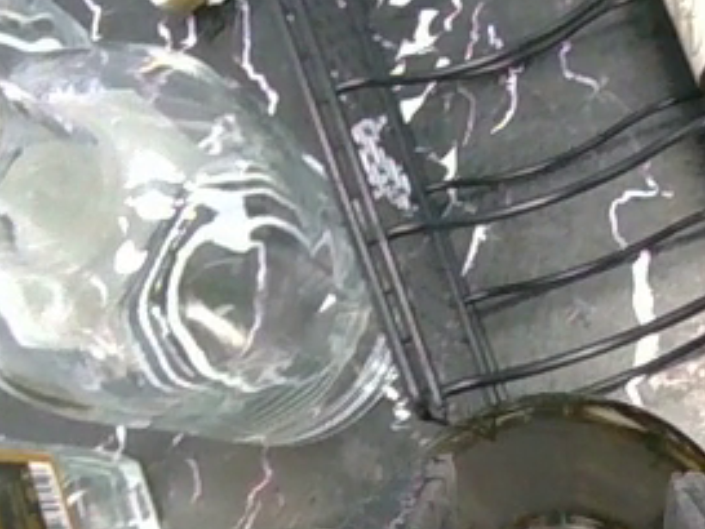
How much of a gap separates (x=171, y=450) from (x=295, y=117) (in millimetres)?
128

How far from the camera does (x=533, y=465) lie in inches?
5.82

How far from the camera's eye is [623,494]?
14.2cm

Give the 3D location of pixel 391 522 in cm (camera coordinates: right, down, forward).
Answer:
(0.4, 2.8, 11.9)

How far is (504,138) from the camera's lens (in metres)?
0.403

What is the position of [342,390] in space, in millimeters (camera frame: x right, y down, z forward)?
(-2, 40, 353)

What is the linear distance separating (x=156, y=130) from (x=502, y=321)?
0.555 feet

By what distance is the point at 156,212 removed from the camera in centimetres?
25.4

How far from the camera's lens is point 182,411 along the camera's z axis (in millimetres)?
292

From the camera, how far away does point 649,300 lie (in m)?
0.379

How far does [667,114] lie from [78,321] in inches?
8.85

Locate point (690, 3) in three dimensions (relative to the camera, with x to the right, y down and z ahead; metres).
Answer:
(0.103, -0.080, 0.333)

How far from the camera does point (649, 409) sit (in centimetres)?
37.1

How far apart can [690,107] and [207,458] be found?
211mm

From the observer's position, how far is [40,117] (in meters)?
0.229

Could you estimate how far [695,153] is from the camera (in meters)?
0.384

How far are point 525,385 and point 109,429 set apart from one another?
0.149m

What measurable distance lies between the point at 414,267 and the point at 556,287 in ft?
0.166
